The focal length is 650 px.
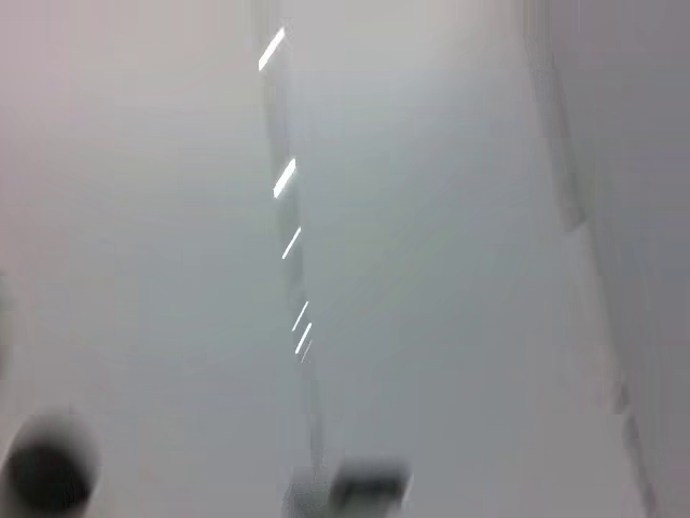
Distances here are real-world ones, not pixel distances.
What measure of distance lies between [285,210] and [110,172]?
234mm

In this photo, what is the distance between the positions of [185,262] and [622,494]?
25.33 inches

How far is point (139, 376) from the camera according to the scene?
80.2 centimetres

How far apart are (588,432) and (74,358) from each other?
66.0cm

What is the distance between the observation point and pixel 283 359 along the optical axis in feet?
2.751

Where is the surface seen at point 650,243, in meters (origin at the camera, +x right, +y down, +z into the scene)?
(0.373, -0.022, 0.824)

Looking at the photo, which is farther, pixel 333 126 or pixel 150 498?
pixel 333 126

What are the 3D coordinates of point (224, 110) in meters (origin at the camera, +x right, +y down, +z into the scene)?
(-0.178, -0.209, 0.914)

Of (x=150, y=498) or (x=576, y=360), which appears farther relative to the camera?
(x=576, y=360)

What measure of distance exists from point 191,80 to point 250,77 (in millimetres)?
82

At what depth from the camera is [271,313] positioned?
853 mm

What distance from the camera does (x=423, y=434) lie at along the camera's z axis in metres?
0.840

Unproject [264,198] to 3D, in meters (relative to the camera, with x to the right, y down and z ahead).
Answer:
(-0.120, -0.086, 0.893)

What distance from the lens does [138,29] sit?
914 millimetres

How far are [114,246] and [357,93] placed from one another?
400 mm

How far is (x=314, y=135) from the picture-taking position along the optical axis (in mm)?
926

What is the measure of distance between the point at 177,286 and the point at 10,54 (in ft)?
1.257

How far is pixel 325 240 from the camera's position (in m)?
0.891

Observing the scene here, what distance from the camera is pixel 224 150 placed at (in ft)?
2.956

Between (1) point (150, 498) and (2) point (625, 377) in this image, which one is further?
(2) point (625, 377)

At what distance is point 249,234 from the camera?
2.878ft
